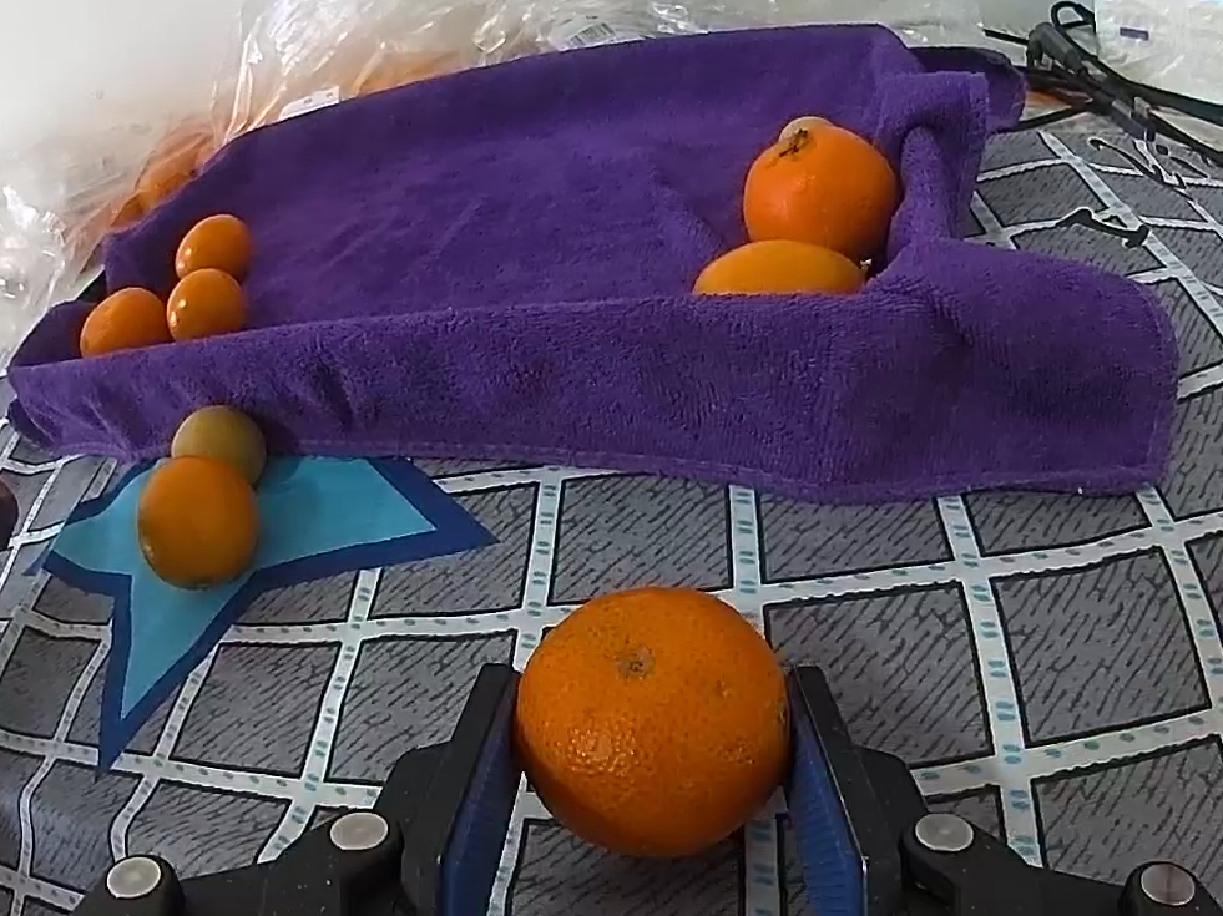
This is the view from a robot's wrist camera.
Is the width of the orange fruit seen at (652, 708) smaller than 2 in? (Y/N) Answer: Y.
With respect to the camera, is the orange fruit seen at (652, 708) moved farther or closer when it's brought to the purple terry towel seen at (480, 252)? Answer: Farther.
Which way, up or down in the image, would the orange fruit seen at (652, 708) have to slide to end up at the purple terry towel seen at (480, 252)? Answer: Up.
